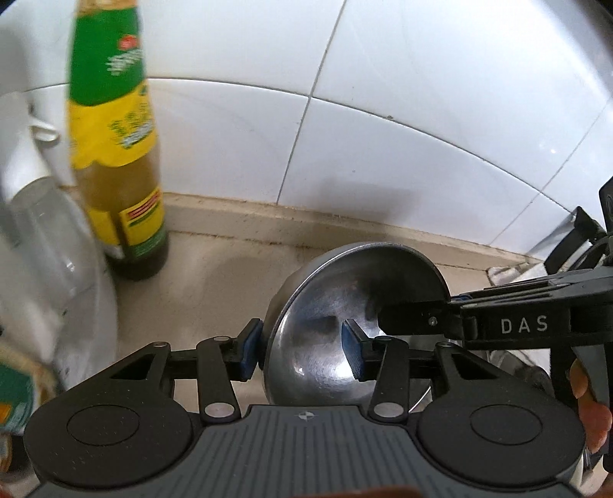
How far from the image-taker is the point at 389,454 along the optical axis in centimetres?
4.4

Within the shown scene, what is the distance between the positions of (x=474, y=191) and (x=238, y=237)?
0.909 feet

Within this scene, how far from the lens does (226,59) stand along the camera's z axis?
0.166 m

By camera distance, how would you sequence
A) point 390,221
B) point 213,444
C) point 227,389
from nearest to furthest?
point 213,444
point 227,389
point 390,221

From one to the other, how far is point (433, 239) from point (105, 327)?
0.365 meters

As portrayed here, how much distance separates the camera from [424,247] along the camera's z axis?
0.347 m

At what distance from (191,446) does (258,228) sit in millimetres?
262

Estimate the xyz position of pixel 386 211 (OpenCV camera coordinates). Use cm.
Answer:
(9.1, -5.2, 31.1)

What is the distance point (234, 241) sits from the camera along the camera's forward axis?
12.02 inches

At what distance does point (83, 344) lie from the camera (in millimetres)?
156

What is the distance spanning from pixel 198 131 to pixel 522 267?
1.700 feet

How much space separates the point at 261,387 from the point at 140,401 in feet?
0.600

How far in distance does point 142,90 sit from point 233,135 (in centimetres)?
10.1

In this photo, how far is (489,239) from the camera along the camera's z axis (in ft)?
1.204

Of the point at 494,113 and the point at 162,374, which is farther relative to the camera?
the point at 494,113

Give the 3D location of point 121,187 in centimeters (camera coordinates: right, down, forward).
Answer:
(-12.0, -4.6, 15.6)

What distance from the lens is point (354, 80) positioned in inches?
7.39

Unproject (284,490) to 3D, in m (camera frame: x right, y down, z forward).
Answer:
(-0.003, 0.039, 0.036)

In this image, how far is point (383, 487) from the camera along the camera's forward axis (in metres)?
0.036

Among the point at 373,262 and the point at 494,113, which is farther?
the point at 494,113

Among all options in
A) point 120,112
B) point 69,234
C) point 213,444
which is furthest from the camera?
point 69,234

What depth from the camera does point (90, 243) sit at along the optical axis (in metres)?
0.186

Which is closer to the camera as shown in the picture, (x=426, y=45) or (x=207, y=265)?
(x=426, y=45)
